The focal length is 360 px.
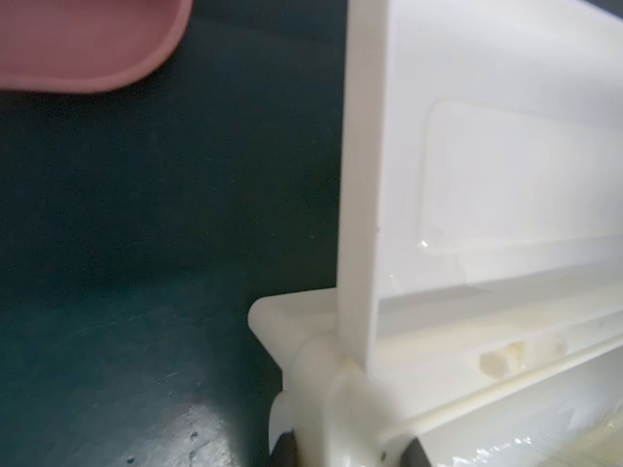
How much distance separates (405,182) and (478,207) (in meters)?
0.03

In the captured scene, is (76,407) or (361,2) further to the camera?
(76,407)

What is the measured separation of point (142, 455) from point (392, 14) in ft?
0.50

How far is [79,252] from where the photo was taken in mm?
123

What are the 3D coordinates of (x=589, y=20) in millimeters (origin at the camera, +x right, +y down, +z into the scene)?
(75, -54, 93)

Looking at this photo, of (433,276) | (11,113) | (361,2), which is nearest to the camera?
(361,2)

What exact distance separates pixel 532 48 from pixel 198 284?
0.410 feet

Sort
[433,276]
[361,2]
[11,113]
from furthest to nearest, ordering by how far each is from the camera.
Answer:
[11,113], [433,276], [361,2]

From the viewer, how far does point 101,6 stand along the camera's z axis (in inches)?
4.64

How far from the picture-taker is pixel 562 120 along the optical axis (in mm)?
97

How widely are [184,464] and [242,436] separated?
23 millimetres

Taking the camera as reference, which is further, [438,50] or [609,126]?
[609,126]

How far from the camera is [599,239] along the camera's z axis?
0.11 metres

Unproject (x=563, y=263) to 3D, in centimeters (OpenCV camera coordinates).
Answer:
(8.2, 0.9, 10.8)

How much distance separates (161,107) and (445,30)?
0.10 meters

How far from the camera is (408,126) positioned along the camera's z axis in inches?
3.11

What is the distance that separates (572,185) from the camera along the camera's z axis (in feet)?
0.34

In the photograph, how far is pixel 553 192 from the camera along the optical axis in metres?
0.10

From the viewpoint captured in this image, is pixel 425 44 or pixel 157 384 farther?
pixel 157 384

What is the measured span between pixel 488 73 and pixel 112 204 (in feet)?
0.39

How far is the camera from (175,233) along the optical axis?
0.13 metres

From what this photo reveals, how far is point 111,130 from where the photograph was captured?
0.12 meters

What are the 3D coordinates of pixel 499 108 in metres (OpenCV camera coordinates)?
(0.048, -0.029, 0.088)
